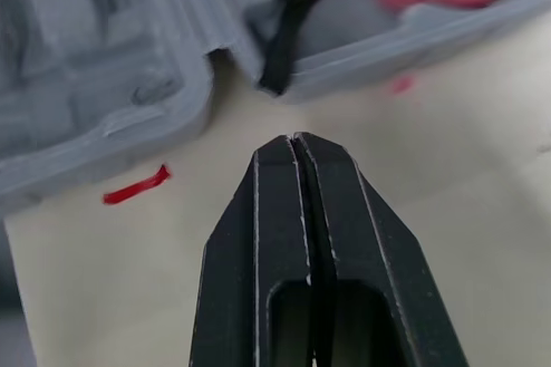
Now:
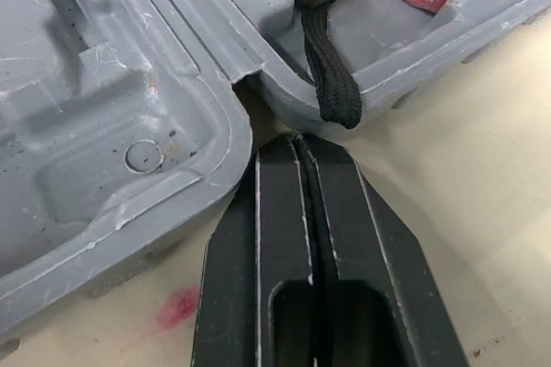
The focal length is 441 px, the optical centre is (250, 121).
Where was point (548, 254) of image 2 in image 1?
out of view
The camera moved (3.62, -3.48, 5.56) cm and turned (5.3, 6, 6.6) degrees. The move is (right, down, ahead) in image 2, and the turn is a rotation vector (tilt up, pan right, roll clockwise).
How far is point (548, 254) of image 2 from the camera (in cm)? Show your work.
Same point in image 1: out of view, so can't triangulate
Depth ≈ 9.1 cm
